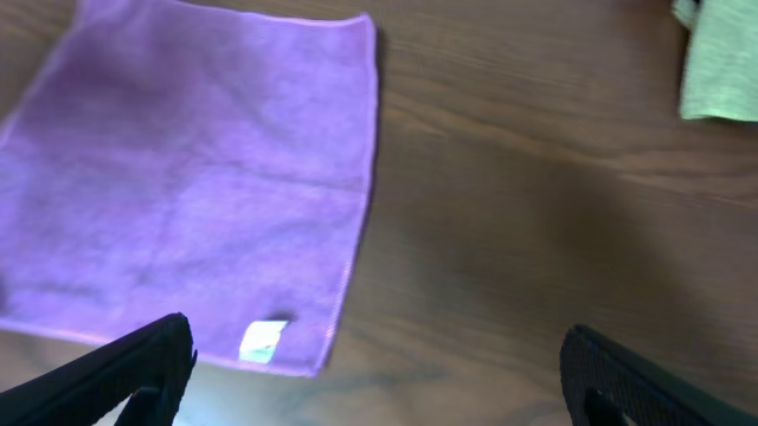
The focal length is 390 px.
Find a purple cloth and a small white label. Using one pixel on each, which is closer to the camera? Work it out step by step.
Purple cloth: pixel (187, 134), depth ≈ 30.8 cm
Small white label: pixel (264, 330), depth ≈ 25.8 cm
Depths: 25.8 < 30.8
Closer to the camera: small white label
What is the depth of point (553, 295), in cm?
27.7
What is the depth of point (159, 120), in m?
0.312
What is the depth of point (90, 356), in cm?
6.9
